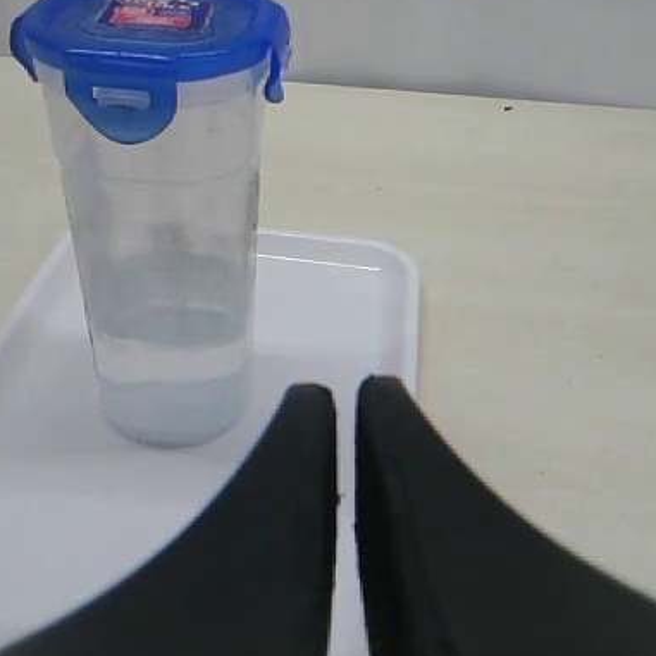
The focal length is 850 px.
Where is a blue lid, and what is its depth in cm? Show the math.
Pixel: (147, 33)
Edges: (18, 58), (288, 58)
Span in pixels = 288 - 18 = 270 px
Actual span ≈ 8.8 cm
Distance = focal length · actual span / span in pixels = 850 · 8.8 / 270 = 27.7 cm
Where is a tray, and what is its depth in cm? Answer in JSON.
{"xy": [24, 507], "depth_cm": 34.5}
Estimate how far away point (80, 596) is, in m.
0.315
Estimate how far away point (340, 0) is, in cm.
68.4
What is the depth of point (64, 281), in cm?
46.4
